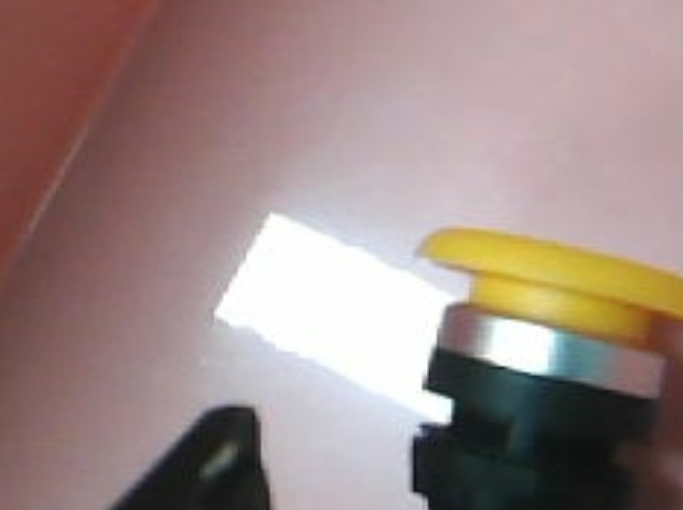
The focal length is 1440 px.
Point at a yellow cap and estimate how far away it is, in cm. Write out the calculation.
Position in the image: (534, 279)
Edge pixels: (556, 328), (575, 248)
Size in pixels = √((575 - 556)² + (328 - 248)²) = 82 px
Real size ≈ 1.0 cm
Depth = focal length · real size / size in pixels = 1440 · 1.0 / 82 = 17.6 cm
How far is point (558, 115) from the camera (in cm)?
21.0
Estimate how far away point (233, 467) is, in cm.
10.0
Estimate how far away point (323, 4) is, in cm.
21.6
